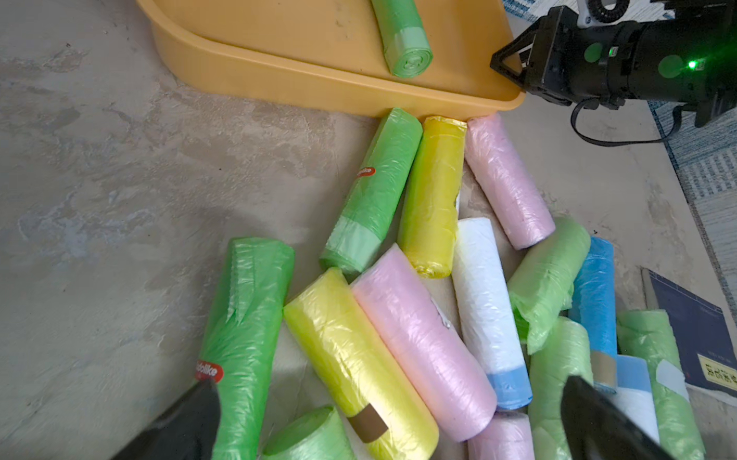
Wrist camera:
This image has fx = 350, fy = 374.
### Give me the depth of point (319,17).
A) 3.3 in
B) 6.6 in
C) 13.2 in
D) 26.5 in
C

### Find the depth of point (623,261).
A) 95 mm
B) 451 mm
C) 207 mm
B

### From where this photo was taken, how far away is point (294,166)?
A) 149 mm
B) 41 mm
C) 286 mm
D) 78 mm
C

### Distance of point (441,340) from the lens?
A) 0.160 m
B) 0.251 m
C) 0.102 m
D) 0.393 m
B

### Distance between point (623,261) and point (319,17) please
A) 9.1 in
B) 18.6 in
B

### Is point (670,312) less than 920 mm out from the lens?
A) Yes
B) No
A

